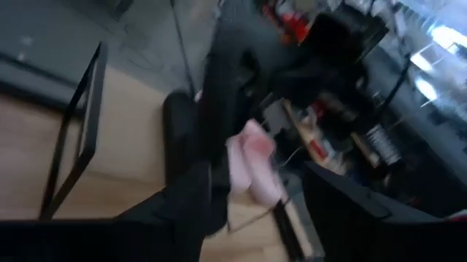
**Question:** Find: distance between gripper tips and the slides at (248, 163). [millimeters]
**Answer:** 371

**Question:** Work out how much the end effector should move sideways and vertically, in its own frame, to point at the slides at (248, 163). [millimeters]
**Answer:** right: 15, then down: 165

